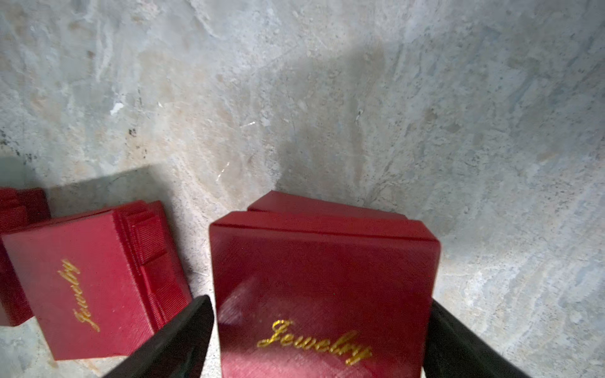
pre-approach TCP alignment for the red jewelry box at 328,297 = 0.7 cm right; 2.3 cm up
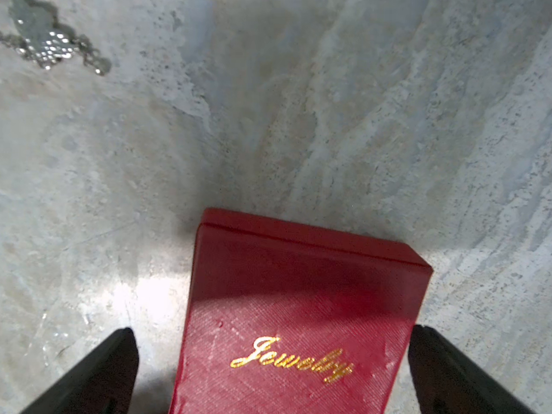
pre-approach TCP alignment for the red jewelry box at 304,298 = 1.2 cm right; 1.0 cm up
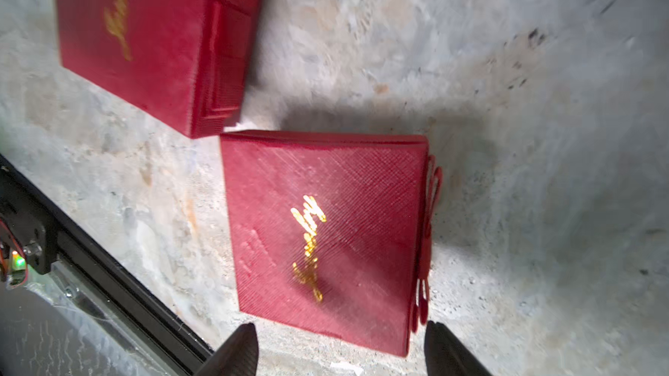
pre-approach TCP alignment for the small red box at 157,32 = 7.4 cm left; 9.7 cm up
